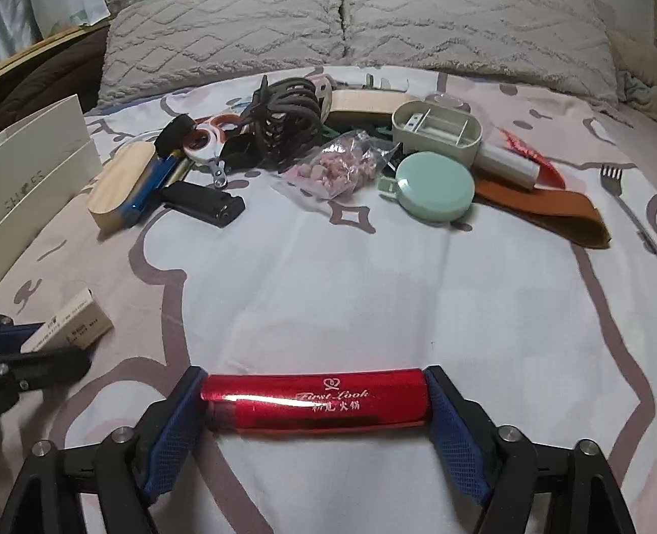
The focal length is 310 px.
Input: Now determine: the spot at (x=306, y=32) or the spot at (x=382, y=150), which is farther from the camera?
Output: The spot at (x=306, y=32)
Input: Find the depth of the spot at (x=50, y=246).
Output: About 20.5 cm
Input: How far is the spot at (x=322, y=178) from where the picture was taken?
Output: About 18.7 cm
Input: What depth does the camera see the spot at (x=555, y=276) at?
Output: About 13.0 cm
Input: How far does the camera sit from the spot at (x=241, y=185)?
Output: About 21.3 cm
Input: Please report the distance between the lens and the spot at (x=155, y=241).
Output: About 17.7 cm
